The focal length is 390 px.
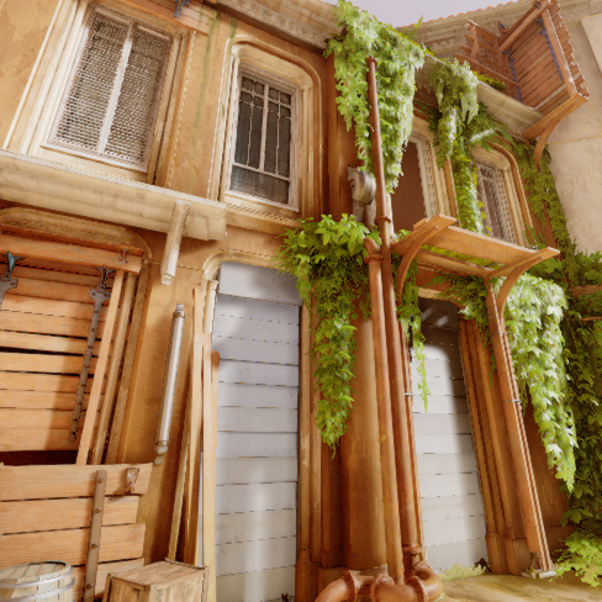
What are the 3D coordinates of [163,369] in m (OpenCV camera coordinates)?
(-1.48, 0.72, 4.41)

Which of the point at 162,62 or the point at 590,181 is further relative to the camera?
the point at 590,181

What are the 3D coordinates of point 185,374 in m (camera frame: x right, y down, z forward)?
(-1.27, 0.79, 4.50)

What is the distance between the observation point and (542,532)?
219 inches

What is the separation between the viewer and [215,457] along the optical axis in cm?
446

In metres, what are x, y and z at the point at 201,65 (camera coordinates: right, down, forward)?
(-1.52, -3.64, 5.95)

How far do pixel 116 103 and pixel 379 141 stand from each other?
391cm

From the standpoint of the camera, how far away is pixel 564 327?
7397 millimetres

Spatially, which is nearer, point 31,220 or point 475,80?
point 31,220

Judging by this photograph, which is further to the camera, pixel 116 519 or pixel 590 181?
pixel 590 181

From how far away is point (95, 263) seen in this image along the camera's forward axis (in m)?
4.37

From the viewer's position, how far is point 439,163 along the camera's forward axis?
309 inches

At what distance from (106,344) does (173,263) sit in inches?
44.3

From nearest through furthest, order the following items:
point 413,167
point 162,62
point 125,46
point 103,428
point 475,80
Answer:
point 103,428 → point 125,46 → point 162,62 → point 475,80 → point 413,167

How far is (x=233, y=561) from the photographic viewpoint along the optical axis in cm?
438

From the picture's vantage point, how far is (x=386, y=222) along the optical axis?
571cm

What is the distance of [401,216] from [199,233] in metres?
9.01

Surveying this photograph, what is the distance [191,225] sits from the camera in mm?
4715

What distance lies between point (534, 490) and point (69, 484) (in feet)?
19.4

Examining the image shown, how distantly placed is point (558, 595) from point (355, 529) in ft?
8.38

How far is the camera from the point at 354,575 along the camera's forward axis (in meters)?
3.92

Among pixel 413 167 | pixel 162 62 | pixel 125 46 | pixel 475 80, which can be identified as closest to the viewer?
pixel 125 46

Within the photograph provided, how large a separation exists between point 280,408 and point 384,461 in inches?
55.2
